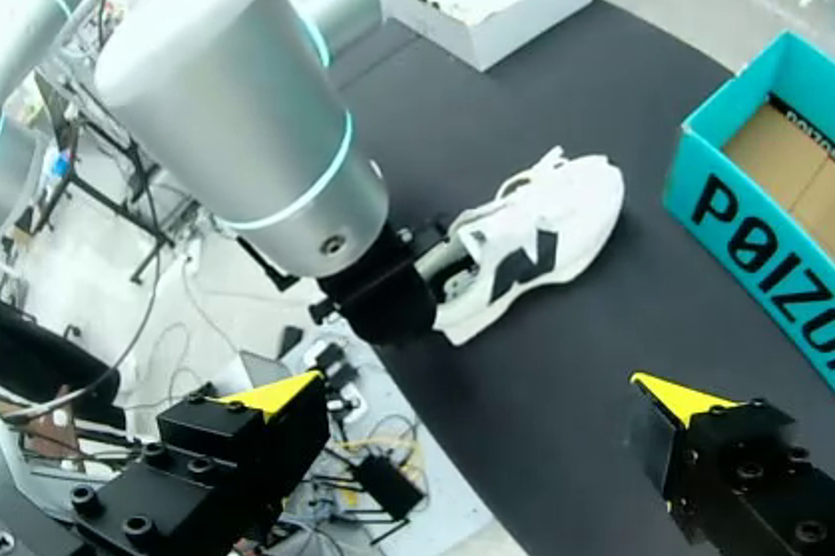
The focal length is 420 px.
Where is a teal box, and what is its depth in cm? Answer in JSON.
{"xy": [828, 100], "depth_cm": 42.6}
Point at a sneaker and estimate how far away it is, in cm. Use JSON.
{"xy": [549, 220], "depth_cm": 44.4}
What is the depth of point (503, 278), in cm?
44.6
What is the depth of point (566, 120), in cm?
61.1
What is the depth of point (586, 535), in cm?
37.1
